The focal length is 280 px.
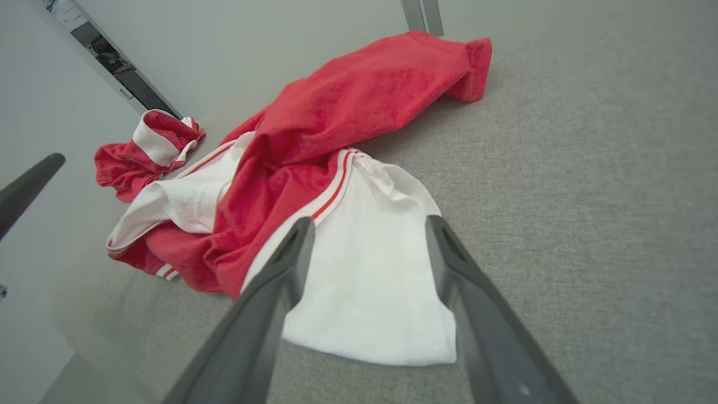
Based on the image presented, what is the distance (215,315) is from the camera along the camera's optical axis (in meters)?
0.223

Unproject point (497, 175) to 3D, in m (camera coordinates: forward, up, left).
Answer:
(0.183, 0.017, -0.090)

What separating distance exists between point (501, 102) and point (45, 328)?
0.621 m

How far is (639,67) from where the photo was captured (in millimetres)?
194

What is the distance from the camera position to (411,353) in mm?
145

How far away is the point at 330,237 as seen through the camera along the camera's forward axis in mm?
190

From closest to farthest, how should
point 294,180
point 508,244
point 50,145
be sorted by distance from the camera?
1. point 508,244
2. point 294,180
3. point 50,145

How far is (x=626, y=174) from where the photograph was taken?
151mm

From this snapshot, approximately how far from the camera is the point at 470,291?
7.5 centimetres

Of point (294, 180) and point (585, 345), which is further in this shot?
point (294, 180)

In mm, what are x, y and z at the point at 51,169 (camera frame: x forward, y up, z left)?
(221, 26, 251)

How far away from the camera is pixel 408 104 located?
0.735ft

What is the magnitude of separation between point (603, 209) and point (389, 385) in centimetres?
14.4

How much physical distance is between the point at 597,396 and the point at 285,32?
0.886 metres

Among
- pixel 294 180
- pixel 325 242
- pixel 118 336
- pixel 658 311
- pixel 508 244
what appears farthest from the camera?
pixel 118 336

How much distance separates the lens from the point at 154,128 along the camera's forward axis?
1.353 ft

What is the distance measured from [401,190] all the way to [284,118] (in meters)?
0.107

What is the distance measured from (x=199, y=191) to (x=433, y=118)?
0.671 feet

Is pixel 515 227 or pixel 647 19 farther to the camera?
pixel 647 19

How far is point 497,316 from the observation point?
2.65 inches

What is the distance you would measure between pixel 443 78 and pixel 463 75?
0.61 inches

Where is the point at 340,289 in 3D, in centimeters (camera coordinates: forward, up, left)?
(17.4, -5.4, 1.1)

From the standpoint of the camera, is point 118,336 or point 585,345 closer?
point 585,345
